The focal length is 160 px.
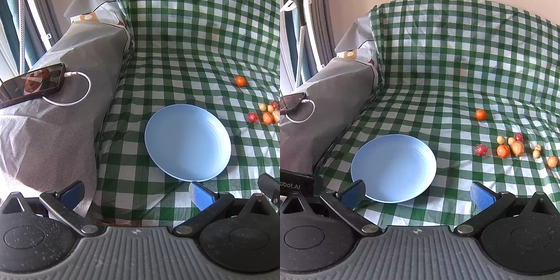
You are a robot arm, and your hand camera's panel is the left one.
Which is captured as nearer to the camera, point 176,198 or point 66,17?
point 176,198

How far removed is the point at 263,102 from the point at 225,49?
10.82 inches

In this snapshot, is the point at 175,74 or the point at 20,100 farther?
the point at 175,74

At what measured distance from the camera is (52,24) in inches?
24.74

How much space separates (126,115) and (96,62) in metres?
0.146

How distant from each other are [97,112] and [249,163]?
1.169 ft

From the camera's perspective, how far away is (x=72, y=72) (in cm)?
24.0

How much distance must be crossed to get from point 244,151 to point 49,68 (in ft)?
1.506

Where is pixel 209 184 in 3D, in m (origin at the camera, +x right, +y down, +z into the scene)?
(0.143, 0.089, 0.296)

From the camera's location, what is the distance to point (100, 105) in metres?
0.308

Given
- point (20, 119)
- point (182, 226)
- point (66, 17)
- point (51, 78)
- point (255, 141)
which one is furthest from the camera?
point (66, 17)

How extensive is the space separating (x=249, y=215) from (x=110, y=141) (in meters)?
0.311

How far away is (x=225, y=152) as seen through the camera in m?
0.311

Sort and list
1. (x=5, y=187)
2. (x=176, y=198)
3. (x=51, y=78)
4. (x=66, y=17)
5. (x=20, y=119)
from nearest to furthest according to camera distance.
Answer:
(x=5, y=187)
(x=20, y=119)
(x=51, y=78)
(x=176, y=198)
(x=66, y=17)

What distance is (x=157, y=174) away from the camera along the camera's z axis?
12.16 inches

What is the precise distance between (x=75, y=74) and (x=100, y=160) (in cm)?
17.6

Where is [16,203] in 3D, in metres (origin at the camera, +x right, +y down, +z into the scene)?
(-0.078, 0.039, 0.072)

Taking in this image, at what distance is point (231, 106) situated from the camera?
1.324 ft

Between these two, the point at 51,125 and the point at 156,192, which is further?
the point at 156,192

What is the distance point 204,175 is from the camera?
0.967ft

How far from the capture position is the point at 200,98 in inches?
16.61

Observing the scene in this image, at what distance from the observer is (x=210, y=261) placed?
40mm

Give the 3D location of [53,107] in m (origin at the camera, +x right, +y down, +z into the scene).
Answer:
(-0.136, -0.052, 0.224)
